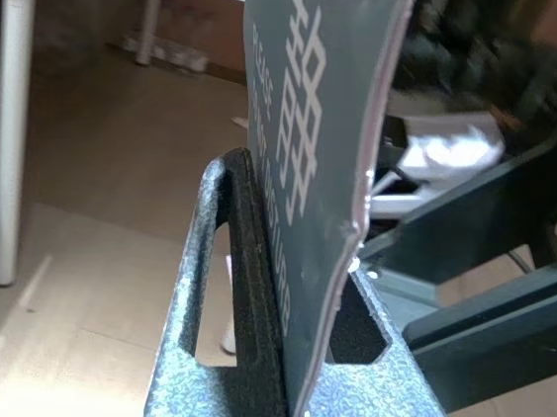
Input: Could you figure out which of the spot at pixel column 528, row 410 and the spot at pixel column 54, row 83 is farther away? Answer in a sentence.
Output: The spot at pixel column 54, row 83 is farther.
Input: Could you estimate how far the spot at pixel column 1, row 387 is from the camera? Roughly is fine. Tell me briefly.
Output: Roughly 1.1m.
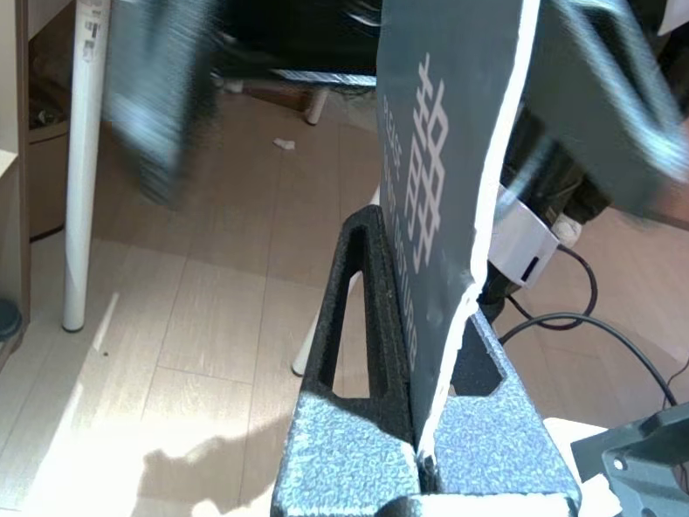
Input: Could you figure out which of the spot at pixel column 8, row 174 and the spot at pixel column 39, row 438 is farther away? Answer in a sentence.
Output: The spot at pixel column 39, row 438 is farther.
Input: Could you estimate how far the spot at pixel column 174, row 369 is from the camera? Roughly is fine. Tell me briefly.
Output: Roughly 1.1m.
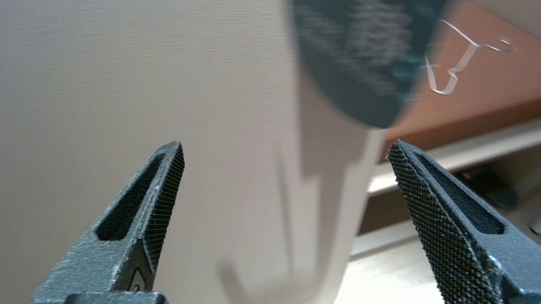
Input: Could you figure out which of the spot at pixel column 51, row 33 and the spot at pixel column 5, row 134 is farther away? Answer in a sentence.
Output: The spot at pixel column 5, row 134 is farther.
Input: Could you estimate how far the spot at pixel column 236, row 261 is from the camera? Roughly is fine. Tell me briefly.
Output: Roughly 0.4m.
